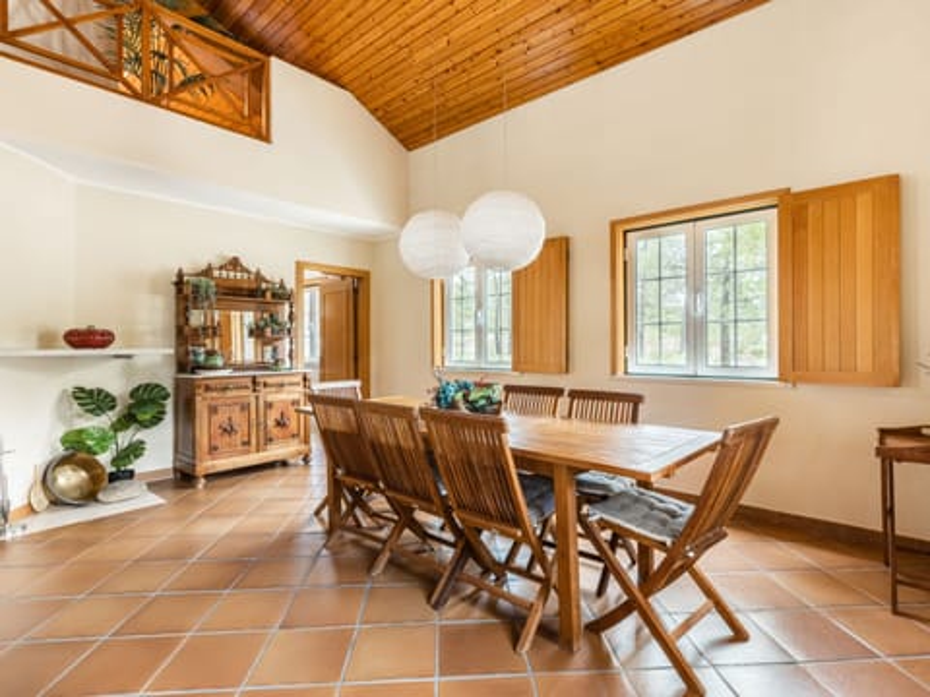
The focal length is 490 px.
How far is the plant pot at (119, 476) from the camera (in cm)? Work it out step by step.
Edge pixels: (107, 477), (135, 472)
Real size ≈ 22.2 cm
Size in pixels = sqrt((135 - 107)^2 + (477 - 472)^2) = 28 px
Distance = focal length * real size / size in pixels = 490 * 22.2 / 28 = 388.5 cm
